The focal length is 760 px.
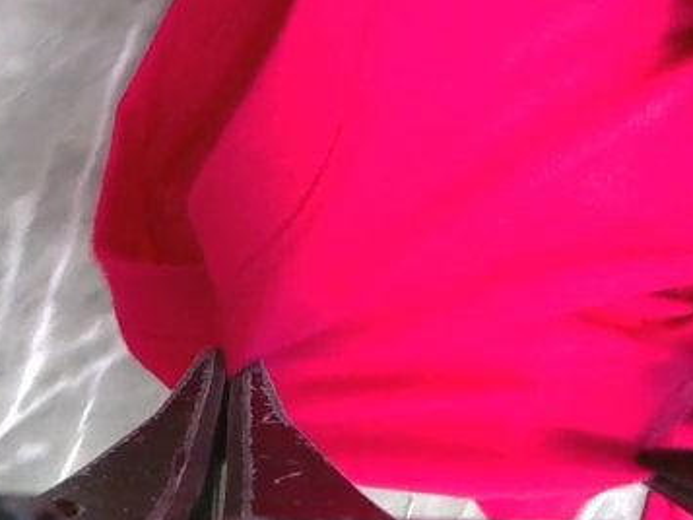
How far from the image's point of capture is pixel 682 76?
267 millimetres

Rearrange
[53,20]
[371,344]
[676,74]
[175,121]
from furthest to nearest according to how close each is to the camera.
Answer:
[676,74], [371,344], [175,121], [53,20]

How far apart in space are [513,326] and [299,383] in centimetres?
8.2

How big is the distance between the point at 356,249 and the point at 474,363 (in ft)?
0.230

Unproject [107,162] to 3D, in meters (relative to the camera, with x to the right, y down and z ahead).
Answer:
(-0.061, -0.025, 0.188)

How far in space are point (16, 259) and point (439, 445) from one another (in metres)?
0.159

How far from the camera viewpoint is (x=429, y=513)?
0.308m

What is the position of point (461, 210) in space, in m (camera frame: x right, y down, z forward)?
(0.035, -0.015, 0.242)

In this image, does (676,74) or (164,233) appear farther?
(676,74)

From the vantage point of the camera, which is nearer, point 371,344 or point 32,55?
point 32,55

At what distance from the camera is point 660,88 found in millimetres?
266

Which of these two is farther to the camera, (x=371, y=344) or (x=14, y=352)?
(x=371, y=344)

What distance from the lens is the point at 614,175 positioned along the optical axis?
0.896ft

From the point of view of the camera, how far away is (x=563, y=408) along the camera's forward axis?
0.303 meters

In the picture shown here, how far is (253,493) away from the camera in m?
0.080

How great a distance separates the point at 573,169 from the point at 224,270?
4.94 inches

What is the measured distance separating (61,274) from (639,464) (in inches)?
9.74

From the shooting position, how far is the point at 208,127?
19.5 cm

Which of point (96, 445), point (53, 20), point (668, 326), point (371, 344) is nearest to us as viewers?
point (53, 20)

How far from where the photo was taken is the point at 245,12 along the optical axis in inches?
7.40

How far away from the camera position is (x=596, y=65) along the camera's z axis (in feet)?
0.832

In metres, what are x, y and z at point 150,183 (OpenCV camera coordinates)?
(-0.051, -0.020, 0.194)
